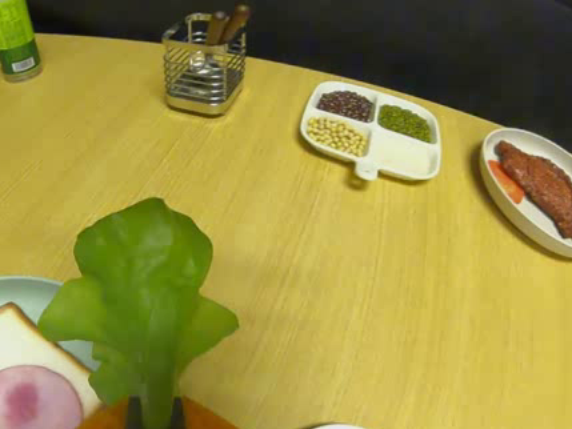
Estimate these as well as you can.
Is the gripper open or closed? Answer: Closed on something green and leafy
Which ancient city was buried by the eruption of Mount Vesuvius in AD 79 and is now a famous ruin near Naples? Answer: The city was Pompeii.
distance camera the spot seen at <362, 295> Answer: 34.1 centimeters
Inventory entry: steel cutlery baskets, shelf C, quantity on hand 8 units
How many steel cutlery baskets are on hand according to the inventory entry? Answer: 8 units
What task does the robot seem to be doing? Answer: It seems to be moving a green lettuce-like leaf to or from the plate with the bread, perhaps to make a sandwich.
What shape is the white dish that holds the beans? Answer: It is roughly square with rounded corners and is divided into compartments.
